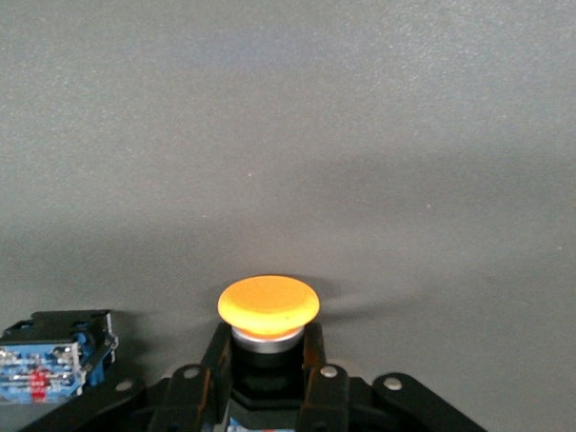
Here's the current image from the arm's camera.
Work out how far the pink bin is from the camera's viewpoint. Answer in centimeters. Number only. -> can't see any pink bin
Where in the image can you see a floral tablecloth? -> no floral tablecloth in this image
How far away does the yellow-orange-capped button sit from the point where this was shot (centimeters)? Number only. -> 13.8
